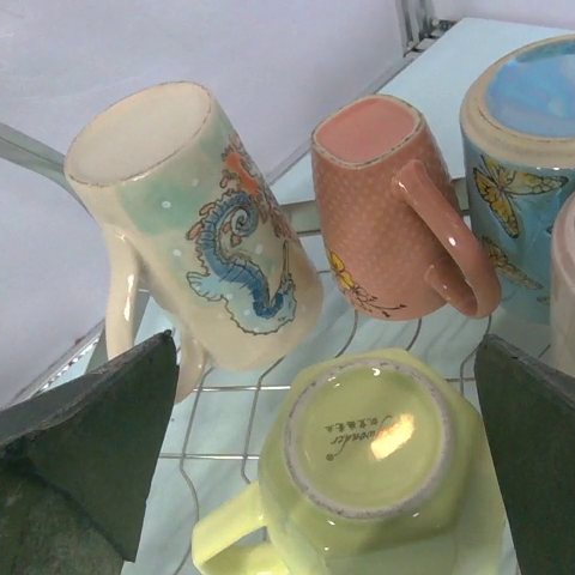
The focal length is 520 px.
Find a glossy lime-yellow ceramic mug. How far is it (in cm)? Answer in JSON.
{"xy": [373, 500], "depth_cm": 12.8}
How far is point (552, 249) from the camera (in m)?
0.167
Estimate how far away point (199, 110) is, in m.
0.224
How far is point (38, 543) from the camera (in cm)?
7.8
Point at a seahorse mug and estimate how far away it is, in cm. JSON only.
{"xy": [162, 173], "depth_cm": 21.0}
